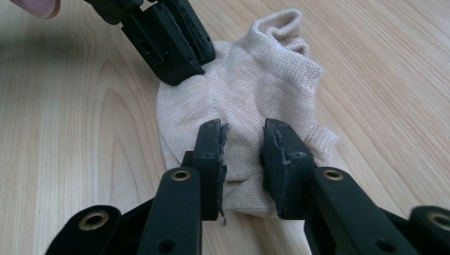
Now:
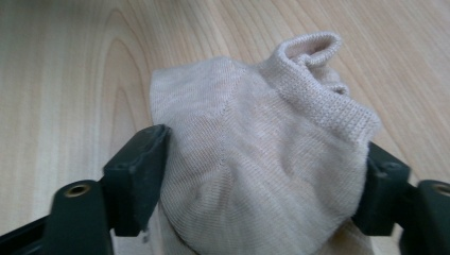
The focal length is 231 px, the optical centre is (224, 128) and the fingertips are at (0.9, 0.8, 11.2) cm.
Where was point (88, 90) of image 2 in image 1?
[85, 144]
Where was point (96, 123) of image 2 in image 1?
[94, 177]
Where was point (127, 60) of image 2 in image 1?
[122, 109]
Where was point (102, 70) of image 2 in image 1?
[98, 122]
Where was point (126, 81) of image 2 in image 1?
[122, 131]
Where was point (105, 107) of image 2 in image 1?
[103, 160]
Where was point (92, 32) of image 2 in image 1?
[86, 86]
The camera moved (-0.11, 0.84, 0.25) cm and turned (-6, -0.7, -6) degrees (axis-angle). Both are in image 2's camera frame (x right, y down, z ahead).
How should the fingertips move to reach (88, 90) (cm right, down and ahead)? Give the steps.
Match in image 1: (85, 144)
Lens distortion: small
Corrected for the turn = (85, 144) rotated by (6, 0.7, 6) degrees = (89, 105)
Disparity in y = 105 - 90 = 15 px
Pixels from centre = 105 - 128 = -23 px
Depth = (focal length * move down - pixels from centre * move ahead) / disparity = (231 * 0.84 - (-23) * 0.25) / 15 = (194.04 - (-5.75)) / 15 = 199.79 / 15 = 13.3 cm
Right of the camera = (x - centre x) * depth / focal length = (88 - 224) * 13.3 / 231 = -7.8 cm
Down from the camera = (y - centre y) * depth / focal length = (90 - 128) * 13.3 / 231 = -2.2 cm
From the fingertips = (right, down, depth) - fingertips = (-7.8, -2.2, 13.3) - (0.9, 0.8, 11.2) = (-8.7, -3.0, 2.1) cm
Is that point where the fingertips would close? no
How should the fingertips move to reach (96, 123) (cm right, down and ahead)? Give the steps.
Match in image 1: (94, 177)
Lens distortion: small
Corrected for the turn = (94, 177) rotated by (6, 0.7, 6) degrees = (96, 139)
Disparity in y = 139 - 123 = 16 px
Pixels from centre = 139 - 128 = 11 px
Depth = (focal length * move down - pixels from centre * move ahead) / disparity = (231 * 0.84 - 11 * 0.25) / 16 = (194.04 - 2.75) / 16 = 191.29 / 16 = 12.0 cm
Right of the camera = (x - centre x) * depth / focal length = (96 - 224) * 12.0 / 231 = -6.6 cm
Down from the camera = (y - centre y) * depth / focal length = (123 - 128) * 12.0 / 231 = -0.3 cm
From the fingertips = (right, down, depth) - fingertips = (-6.6, -0.3, 12.0) - (0.9, 0.8, 11.2) = (-7.5, -1.1, 0.8) cm
Is that point where the fingertips would close? no
